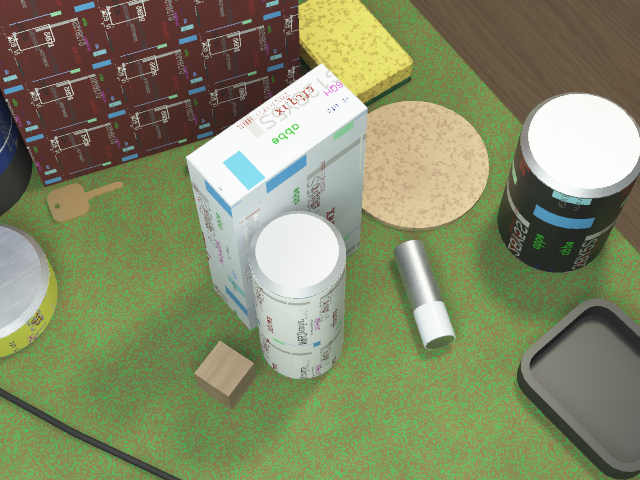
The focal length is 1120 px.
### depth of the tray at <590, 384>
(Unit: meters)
0.707

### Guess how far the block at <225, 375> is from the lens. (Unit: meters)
0.687

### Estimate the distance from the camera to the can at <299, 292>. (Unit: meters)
0.596

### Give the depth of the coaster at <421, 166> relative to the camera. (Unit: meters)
0.779

